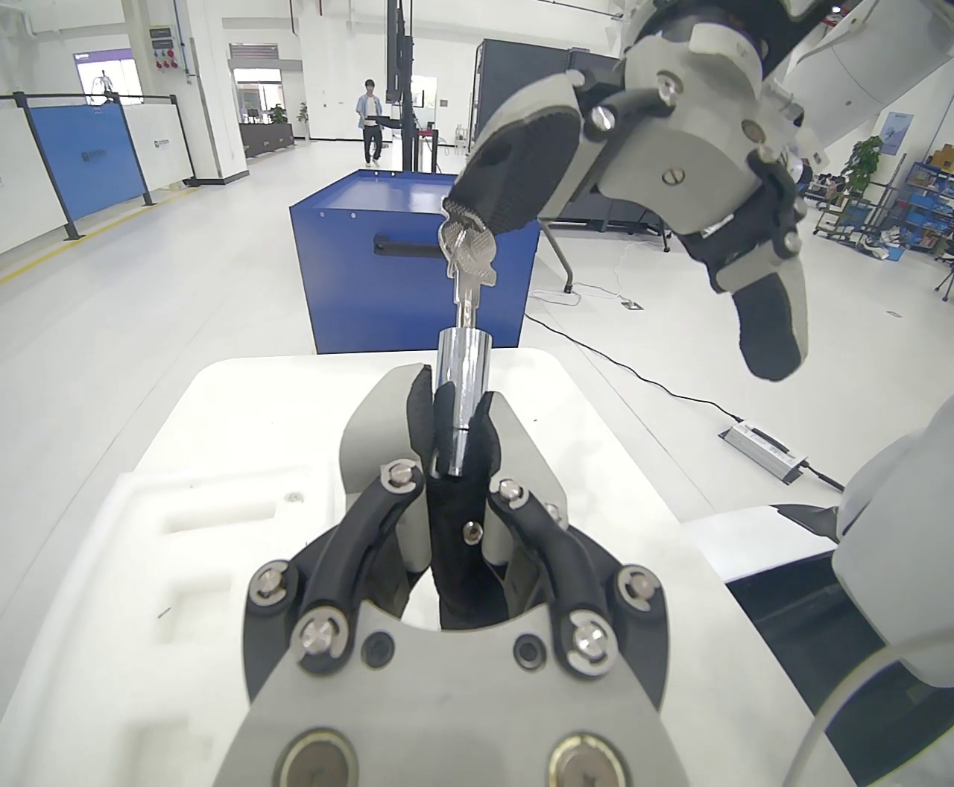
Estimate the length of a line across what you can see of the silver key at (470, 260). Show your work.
Real span ≈ 1.8 cm
Endpoints: (448, 266), (494, 255)
Span in the image = √((494 − 448)² + (266 − 255)²) = 47 px
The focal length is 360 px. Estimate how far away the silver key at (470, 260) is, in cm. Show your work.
Depth = focal length × real span ÷ span in the image = 360 × 1.8 ÷ 47 = 13.8 cm
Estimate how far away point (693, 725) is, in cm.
23.5
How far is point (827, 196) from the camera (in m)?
5.328
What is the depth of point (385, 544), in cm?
8.1
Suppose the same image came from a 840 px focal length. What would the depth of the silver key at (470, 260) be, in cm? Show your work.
Depth = focal length × real span ÷ span in the image = 840 × 1.8 ÷ 47 = 32.2 cm
